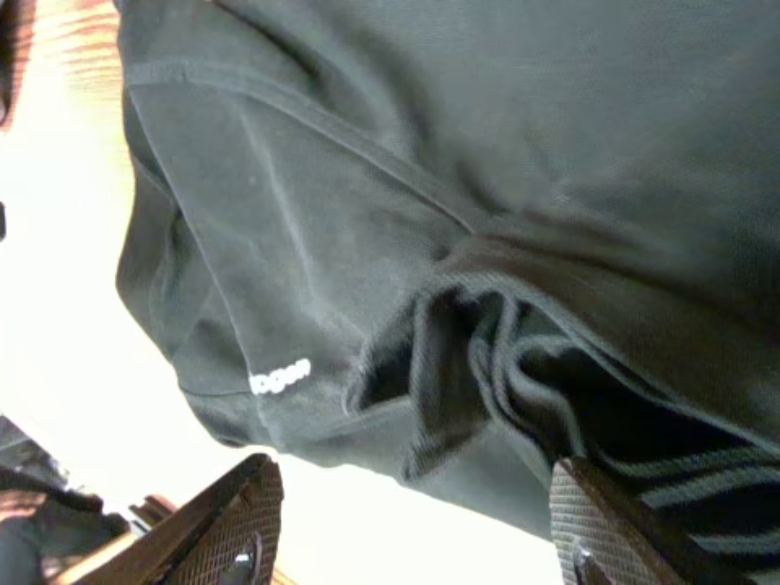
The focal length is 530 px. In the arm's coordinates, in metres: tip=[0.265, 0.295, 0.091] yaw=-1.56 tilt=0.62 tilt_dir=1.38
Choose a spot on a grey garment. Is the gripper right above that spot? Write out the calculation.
Grey garment: pixel (558, 212)
Spot straight below the gripper: (517, 388)
Error right in the picture ≈ -0.008 m (measured in the arm's xy plane; from this camera angle, the point appears right of the landing spot)
Error up in the picture ≈ 0.037 m
Picture right, in the arm's axes = (cos(yaw), sin(yaw)) = (cos(-1.56), sin(-1.56)) = (0.011, -1.000)
Picture up, in the arm's axes = (-sin(yaw), cos(yaw)) = (1.000, 0.011)
Move = error right · picture right + error up · picture up = -0.008 · (0.011, -1.000) + 0.037 · (1.000, 0.011) = (0.037, 0.008) m
Target = tip + move = (0.265, 0.295) + (0.037, 0.008) = (0.302, 0.303) m
Distance to move = √(0.037² + 0.008²) = 0.038 m
Lined up (within 0.02 m)? 0.038 ≥ 0.02, so no
